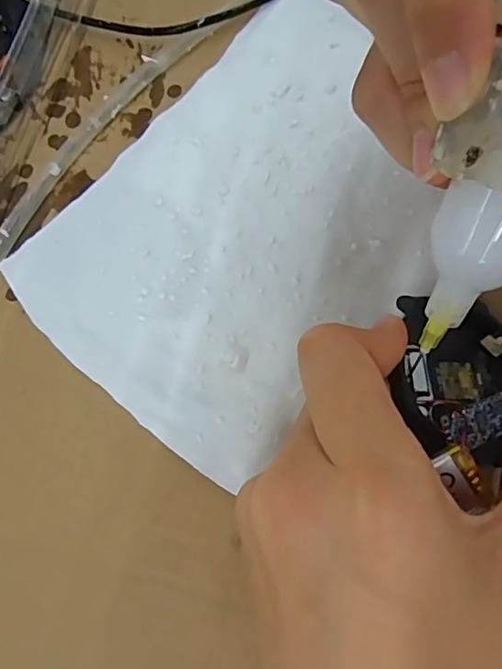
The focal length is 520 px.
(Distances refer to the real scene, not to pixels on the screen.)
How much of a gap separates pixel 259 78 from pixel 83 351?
12.4 cm

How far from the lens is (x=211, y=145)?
0.643 ft

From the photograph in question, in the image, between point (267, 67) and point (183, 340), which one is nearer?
point (183, 340)

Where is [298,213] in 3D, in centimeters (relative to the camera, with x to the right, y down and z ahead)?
(1.7, -4.4, 19.0)

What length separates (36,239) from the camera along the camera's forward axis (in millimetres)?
191

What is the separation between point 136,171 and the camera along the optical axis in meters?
0.195

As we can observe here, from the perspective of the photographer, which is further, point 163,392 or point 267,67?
point 267,67

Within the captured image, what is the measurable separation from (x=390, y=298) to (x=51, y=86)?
0.158m

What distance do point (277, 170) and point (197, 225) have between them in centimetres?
3.6

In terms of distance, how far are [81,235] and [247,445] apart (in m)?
0.099

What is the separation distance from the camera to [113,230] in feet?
0.629

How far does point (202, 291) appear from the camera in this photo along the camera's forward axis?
0.611 ft

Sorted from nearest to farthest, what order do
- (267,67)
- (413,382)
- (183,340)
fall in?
(413,382)
(183,340)
(267,67)

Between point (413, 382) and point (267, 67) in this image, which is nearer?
point (413, 382)

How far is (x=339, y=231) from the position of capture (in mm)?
189

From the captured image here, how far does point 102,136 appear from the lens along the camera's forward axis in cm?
20.2

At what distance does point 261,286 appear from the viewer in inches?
7.29

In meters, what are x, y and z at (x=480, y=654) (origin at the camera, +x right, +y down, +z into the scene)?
(0.050, 0.071, 0.117)

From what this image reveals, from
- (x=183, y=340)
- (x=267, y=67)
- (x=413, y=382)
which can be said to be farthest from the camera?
(x=267, y=67)

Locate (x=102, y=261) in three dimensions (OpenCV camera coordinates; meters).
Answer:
(-0.055, -0.027, 0.190)

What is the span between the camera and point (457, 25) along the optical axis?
9.3 cm

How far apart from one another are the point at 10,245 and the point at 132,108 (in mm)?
72
